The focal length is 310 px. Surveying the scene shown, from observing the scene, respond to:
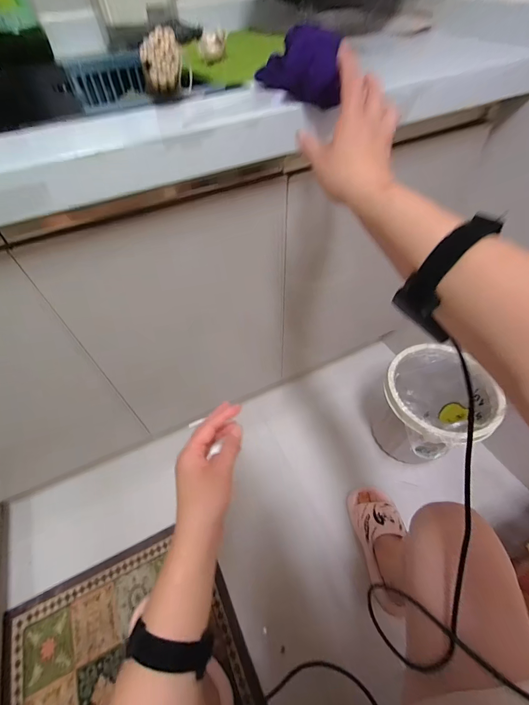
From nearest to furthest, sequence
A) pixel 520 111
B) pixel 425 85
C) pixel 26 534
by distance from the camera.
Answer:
pixel 520 111 < pixel 425 85 < pixel 26 534

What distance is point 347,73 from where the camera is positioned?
1.019ft

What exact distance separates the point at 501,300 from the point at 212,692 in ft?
2.745

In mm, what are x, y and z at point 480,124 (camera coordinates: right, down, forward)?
(442, -466, 656)

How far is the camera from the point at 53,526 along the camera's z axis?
2.719ft

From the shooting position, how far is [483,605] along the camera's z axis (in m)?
0.344

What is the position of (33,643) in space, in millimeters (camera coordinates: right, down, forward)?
(-538, 675, 676)

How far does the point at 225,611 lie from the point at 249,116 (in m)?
0.944

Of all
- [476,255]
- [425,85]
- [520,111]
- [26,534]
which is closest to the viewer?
[476,255]

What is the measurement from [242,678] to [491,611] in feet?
1.900

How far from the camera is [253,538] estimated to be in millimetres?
781

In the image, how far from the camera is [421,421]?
670 mm

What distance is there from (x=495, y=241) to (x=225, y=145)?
31.6 centimetres

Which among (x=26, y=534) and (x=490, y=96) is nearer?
(x=490, y=96)

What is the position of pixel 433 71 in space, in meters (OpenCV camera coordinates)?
(0.367, -0.614, 0.699)

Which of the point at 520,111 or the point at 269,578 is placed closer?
the point at 520,111

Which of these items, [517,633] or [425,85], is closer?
[517,633]

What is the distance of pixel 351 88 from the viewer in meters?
0.308

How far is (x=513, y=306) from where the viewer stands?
21.1 centimetres

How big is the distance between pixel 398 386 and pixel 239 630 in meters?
0.725

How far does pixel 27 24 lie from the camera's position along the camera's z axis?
570 millimetres

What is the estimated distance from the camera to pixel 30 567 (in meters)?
0.777

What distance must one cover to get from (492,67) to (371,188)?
625mm
